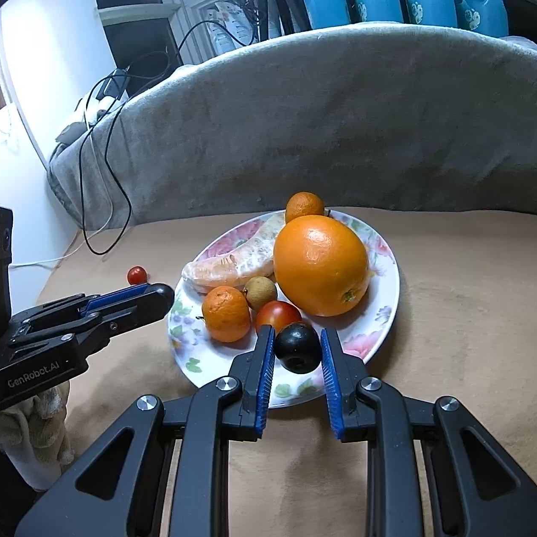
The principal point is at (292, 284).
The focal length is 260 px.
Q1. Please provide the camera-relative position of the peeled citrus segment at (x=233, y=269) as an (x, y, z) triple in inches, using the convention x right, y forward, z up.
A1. (-1.9, 8.3, 0.0)

